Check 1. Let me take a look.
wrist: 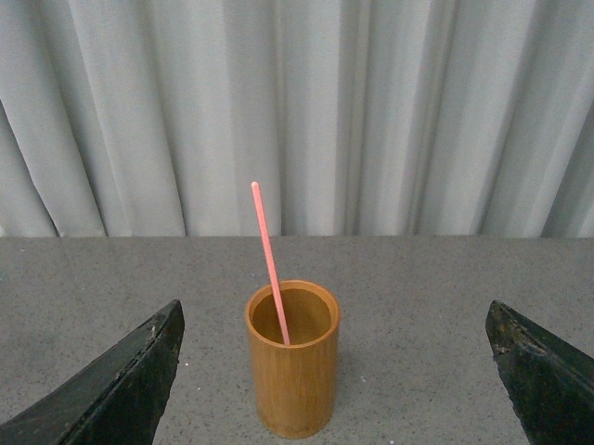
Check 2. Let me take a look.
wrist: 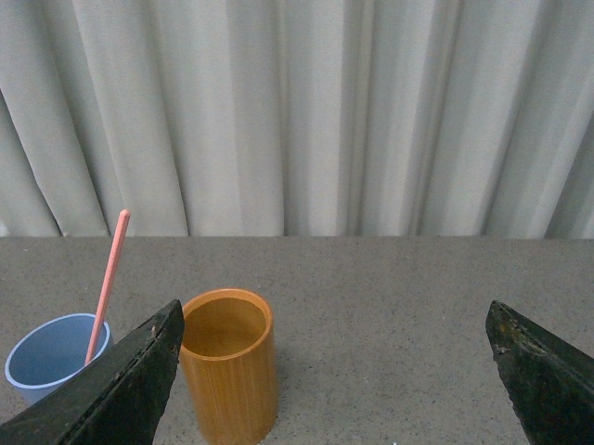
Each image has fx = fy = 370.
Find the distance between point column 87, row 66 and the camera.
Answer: approximately 53.2cm
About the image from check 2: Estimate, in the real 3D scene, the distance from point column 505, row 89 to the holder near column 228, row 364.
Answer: approximately 53.6cm
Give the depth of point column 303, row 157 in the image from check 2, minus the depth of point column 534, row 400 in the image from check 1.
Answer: 53.0cm
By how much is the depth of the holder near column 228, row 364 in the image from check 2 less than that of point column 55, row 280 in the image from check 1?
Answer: 27.0cm
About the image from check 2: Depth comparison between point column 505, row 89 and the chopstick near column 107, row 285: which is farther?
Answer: point column 505, row 89
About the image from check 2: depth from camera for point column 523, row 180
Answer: approximately 63.8cm
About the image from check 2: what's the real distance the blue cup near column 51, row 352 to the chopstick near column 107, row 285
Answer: approximately 10.6cm
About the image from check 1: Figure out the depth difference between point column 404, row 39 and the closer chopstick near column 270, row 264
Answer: approximately 18.6cm
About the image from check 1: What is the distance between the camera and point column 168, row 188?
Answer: approximately 61.0cm
